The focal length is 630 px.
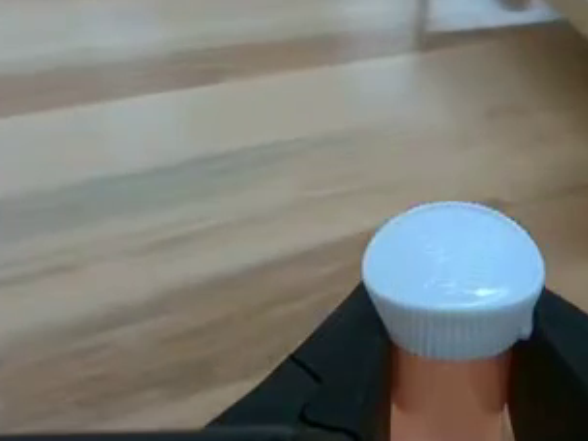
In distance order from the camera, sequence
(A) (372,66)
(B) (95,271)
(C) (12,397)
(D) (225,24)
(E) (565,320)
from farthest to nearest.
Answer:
1. (D) (225,24)
2. (A) (372,66)
3. (B) (95,271)
4. (C) (12,397)
5. (E) (565,320)

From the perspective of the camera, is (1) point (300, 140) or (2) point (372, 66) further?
(2) point (372, 66)

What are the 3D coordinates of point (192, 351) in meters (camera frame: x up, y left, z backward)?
(-0.032, 0.024, -0.160)

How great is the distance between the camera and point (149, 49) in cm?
27.0

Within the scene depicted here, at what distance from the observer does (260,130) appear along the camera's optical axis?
0.742 ft

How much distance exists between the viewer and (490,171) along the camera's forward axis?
0.21 m

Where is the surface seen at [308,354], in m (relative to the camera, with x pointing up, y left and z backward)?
(-0.016, -0.002, -0.077)

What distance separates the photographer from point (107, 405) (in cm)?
15.1

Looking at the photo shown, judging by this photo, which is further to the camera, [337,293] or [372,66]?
[372,66]

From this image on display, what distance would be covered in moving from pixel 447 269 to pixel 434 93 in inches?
6.67

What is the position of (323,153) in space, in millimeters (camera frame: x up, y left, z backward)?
(23, -11, -216)

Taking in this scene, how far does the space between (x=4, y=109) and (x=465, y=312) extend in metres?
0.21

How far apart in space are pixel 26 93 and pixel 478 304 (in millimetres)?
214

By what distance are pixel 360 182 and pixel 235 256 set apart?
49 millimetres

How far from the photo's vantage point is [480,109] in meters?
0.23

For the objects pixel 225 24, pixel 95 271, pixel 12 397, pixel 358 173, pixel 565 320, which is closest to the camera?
pixel 565 320

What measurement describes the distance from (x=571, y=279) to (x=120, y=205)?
0.447ft

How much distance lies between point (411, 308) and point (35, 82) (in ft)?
0.70

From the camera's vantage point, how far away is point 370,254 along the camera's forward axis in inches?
3.65

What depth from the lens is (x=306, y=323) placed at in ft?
0.54

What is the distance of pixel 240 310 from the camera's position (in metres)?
0.17

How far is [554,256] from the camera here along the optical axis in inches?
7.00

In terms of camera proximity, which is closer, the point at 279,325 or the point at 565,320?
the point at 565,320
